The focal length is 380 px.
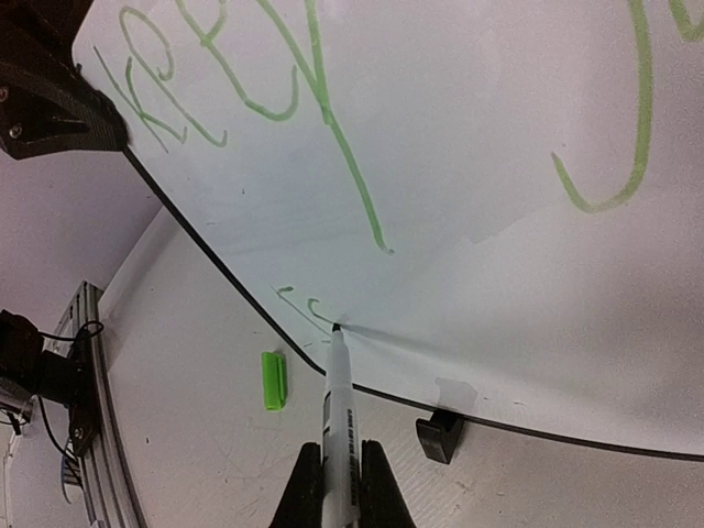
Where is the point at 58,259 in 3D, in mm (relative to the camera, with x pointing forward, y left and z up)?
(493, 460, 9)

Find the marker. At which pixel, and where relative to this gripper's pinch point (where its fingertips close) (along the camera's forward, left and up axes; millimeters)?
(339,407), offset (12, 4, 9)

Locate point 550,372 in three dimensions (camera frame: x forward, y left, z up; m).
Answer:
(0.098, -0.061, -0.032)

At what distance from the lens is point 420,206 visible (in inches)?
3.01

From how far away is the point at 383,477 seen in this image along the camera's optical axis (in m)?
0.075

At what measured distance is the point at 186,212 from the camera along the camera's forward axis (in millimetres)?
137

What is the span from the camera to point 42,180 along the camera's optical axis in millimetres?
426

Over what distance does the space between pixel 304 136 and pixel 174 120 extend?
0.045m

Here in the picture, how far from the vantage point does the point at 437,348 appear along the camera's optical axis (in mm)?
121

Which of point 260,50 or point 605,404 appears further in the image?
point 605,404

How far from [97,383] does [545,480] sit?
0.480 metres

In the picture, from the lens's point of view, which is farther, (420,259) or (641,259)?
(420,259)

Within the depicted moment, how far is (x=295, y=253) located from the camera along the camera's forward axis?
119mm

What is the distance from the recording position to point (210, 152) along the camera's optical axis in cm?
9.8

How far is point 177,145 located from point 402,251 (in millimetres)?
74

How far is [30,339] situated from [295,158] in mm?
458

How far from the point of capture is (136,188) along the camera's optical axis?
52.4cm

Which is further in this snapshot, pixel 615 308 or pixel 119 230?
pixel 119 230
